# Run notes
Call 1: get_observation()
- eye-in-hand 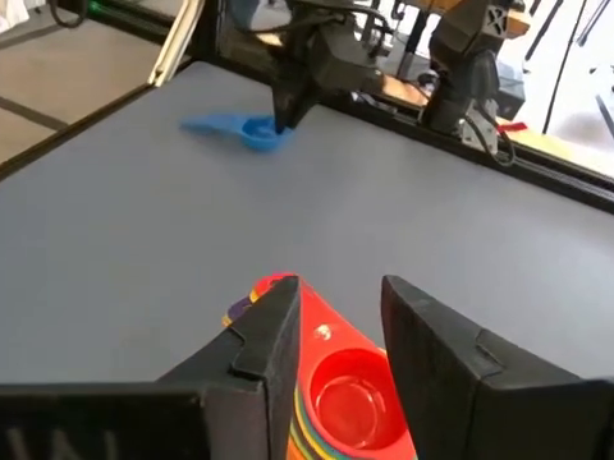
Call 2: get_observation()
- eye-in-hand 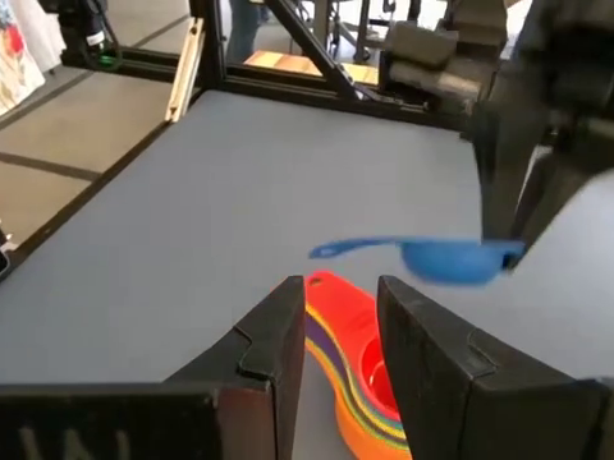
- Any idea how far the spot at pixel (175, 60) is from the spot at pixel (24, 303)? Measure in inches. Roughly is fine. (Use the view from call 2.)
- 24 inches
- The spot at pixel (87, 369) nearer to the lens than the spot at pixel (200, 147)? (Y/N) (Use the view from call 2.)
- Y
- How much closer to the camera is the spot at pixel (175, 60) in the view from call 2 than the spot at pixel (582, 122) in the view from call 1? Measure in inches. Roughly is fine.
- 80 inches
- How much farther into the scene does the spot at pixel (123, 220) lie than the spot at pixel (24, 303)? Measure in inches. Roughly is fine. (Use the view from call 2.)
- 4 inches
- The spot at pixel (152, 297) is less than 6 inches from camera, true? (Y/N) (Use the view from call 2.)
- N
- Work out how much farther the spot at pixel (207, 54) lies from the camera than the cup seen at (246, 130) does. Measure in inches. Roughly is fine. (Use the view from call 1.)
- 6 inches
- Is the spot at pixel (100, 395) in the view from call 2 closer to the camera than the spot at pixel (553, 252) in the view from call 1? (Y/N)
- Y
